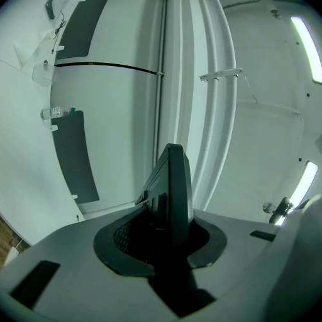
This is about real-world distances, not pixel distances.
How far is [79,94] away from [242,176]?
278.1 cm

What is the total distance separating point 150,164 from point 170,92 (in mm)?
995

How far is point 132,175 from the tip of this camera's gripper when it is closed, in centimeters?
125.7

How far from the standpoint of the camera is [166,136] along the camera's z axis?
3.967ft

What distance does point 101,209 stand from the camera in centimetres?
118.2

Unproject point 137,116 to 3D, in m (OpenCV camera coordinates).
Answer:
(-0.274, -0.536, 1.063)

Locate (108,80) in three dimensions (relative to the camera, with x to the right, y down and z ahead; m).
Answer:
(-0.546, -0.846, 0.739)

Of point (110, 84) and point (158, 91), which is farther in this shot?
point (158, 91)

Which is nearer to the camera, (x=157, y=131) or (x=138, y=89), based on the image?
(x=138, y=89)

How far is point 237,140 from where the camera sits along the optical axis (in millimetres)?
1542

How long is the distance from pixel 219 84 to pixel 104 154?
1.46 m

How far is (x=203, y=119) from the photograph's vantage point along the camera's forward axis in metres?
1.08

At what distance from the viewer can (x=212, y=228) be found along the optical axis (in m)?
0.06

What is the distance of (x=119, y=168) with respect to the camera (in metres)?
1.15

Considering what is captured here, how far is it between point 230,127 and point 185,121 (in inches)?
20.27

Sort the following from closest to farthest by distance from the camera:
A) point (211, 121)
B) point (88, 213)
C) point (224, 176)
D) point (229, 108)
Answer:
point (229, 108), point (211, 121), point (88, 213), point (224, 176)

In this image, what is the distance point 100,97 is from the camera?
76.6cm

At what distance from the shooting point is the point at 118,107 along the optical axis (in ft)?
2.98

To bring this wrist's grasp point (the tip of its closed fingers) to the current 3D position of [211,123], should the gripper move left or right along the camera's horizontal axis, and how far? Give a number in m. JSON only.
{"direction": "right", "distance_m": 0.535}

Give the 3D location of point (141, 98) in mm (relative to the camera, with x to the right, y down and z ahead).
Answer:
(-226, -753, 1005)

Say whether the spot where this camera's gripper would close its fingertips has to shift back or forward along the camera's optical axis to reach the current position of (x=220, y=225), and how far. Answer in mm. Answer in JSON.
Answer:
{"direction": "back", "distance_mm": 50}

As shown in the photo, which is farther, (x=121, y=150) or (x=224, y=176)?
(x=224, y=176)

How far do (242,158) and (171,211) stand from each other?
2.14 metres

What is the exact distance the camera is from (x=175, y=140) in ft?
3.90

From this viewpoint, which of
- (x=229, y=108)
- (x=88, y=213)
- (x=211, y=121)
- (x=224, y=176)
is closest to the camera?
(x=229, y=108)

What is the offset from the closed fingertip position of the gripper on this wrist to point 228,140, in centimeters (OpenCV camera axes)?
(64.7, -25.5, 68.9)

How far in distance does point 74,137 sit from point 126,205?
4.014 ft
